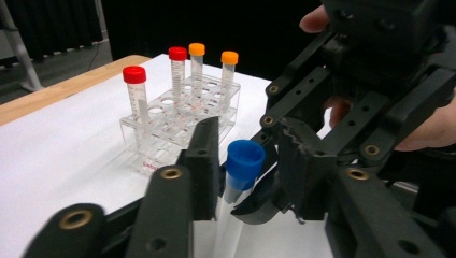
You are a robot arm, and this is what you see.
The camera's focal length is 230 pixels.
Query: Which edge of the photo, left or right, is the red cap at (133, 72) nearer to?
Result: left
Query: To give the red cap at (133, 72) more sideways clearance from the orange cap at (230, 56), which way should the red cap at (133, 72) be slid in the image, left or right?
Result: left
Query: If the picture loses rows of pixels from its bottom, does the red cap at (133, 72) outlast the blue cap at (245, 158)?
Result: yes
